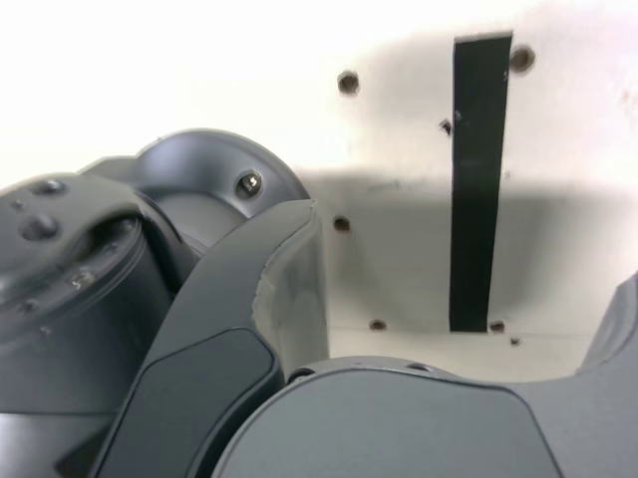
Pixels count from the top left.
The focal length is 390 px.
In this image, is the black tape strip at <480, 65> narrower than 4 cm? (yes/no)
yes
